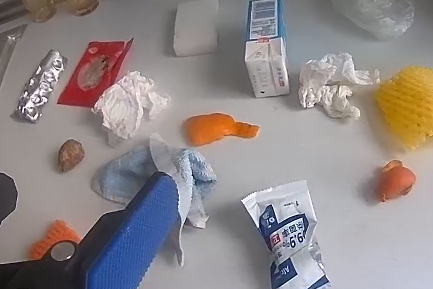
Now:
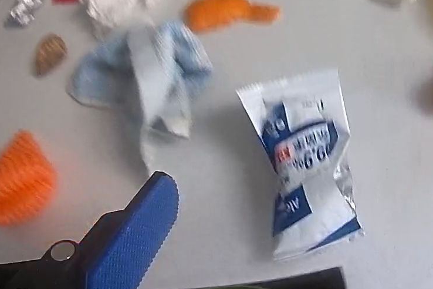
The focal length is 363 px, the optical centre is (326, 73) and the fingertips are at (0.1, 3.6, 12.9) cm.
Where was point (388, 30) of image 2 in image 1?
[339, 142]
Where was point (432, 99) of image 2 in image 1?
[371, 193]
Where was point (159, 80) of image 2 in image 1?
[185, 192]
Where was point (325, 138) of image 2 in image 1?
[301, 226]
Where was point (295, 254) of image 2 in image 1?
out of view
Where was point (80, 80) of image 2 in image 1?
[107, 182]
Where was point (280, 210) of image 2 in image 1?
[275, 274]
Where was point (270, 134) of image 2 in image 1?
[265, 226]
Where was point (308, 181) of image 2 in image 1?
[294, 255]
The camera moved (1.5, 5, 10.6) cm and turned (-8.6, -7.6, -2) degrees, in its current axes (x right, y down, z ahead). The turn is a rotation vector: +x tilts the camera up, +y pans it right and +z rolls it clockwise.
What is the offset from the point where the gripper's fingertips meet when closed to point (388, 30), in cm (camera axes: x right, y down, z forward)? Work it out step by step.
Same point in image 1: (339, 142)
Lens distortion: small
With the camera's turn undone = (339, 142) rotated by (8.6, 7.6, 2) degrees = (386, 88)
Shift in y = 88 − 30 = 58 px
Pixels from centre = 88 − 73 = 15 px
Depth = (focal length × move down − pixels from centre × move ahead) ÷ shift = (363 × 5 − 15 × 10.6) ÷ 58 = (1815 − 159) ÷ 58 = 1656 ÷ 58 = 28.6 cm
Right of the camera = (x − centre x) × depth ÷ focal length = (388 − 326) × 28.6 ÷ 363 = 4.9 cm
Down from the camera = (y − centre y) × depth ÷ focal length = (30 − 73) × 28.6 ÷ 363 = -3.4 cm
From the fingertips = (right, down, depth) − fingertips = (4.9, -3.4, 28.6) − (0.1, 3.6, 12.9) = (4.8, -7.0, 15.7) cm
Is that point where the fingertips would close? no
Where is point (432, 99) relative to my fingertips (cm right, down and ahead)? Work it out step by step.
Same point in image 1: (371, 193)
Lens distortion: too large to triangulate
Estimated depth ≈ 24.1 cm
Right of the camera ≈ 7.3 cm
Down from the camera ≈ 1.8 cm
From the fingertips = (right, down, depth) − fingertips = (7.3, 1.8, 24.1) − (0.1, 3.6, 12.9) = (7.2, -1.8, 11.2) cm
Is that point where the fingertips would close? no
